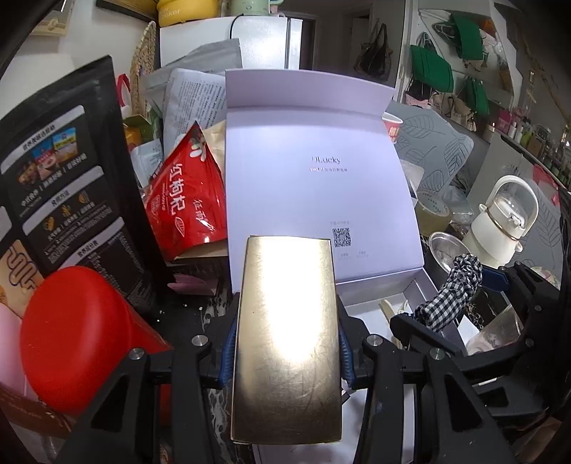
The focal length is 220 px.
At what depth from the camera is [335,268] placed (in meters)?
0.211

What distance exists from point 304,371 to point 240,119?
256 mm

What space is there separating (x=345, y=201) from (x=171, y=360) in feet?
0.697

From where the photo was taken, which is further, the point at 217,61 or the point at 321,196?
the point at 217,61

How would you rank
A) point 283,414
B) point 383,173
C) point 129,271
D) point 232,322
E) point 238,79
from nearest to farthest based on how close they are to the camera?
point 283,414, point 232,322, point 129,271, point 238,79, point 383,173

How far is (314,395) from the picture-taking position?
7.5 cm

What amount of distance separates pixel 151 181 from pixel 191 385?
1.000ft

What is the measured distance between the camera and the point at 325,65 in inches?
94.47

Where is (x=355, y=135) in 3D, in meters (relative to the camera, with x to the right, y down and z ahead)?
(0.093, -0.136, 0.249)

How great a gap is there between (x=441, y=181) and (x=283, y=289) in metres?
0.546

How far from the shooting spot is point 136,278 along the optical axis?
17.6 cm

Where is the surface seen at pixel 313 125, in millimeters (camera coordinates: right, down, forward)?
(37, -142, 242)

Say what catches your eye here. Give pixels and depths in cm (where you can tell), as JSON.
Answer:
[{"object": "red lidded container", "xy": [71, 339]}, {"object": "flat gold box", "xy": [286, 321], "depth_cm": 9.4}, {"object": "black pouch", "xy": [64, 186]}, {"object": "red snack bag", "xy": [189, 200], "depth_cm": 20.9}]

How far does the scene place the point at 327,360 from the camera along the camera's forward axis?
0.085 metres

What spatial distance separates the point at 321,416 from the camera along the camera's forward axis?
0.068 meters

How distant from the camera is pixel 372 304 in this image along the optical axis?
0.252 metres

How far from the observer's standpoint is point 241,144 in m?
0.222

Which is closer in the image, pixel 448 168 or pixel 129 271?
pixel 129 271
